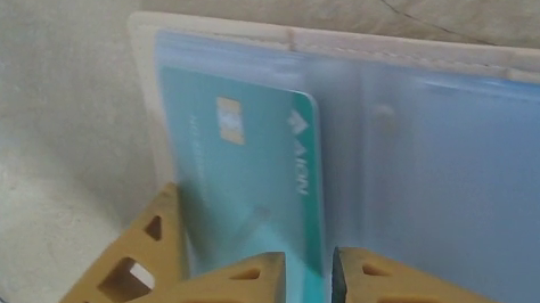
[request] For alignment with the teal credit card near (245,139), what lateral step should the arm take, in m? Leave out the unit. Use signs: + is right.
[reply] -0.016
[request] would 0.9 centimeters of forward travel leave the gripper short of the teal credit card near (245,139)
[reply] yep
